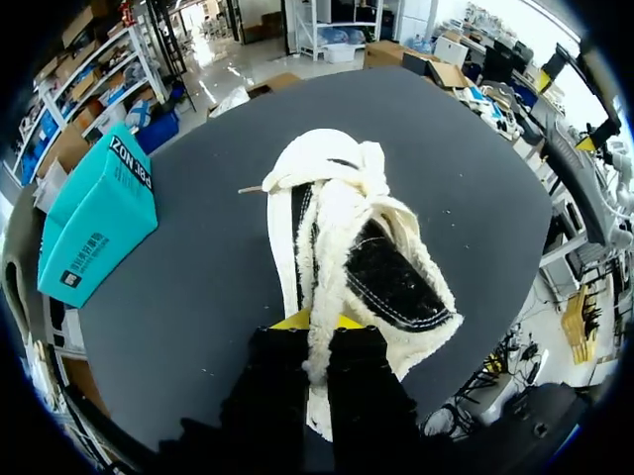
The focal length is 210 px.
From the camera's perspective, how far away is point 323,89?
0.430 m

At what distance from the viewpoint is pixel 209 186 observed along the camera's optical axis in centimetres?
31.1

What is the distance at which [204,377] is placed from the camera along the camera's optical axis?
0.623 feet

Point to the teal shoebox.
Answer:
(93, 213)

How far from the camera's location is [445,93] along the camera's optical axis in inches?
17.88

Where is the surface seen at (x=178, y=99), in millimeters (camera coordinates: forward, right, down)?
(1628, -1607, -1523)

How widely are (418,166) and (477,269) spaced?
192 millimetres

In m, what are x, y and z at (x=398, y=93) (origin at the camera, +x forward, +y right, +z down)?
(0.426, 0.206, -0.359)

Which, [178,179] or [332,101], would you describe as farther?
[332,101]

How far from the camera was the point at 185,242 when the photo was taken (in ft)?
0.884

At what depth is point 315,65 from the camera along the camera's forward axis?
2.106 m

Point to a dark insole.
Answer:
(384, 277)

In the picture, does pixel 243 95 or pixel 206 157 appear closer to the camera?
pixel 206 157

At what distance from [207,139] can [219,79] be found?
9.474 ft

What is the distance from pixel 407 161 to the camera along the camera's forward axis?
12.49 inches

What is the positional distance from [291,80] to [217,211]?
4.642 ft

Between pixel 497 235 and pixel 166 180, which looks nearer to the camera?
pixel 497 235

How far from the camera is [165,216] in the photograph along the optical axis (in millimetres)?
293

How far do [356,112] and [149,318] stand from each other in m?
0.533
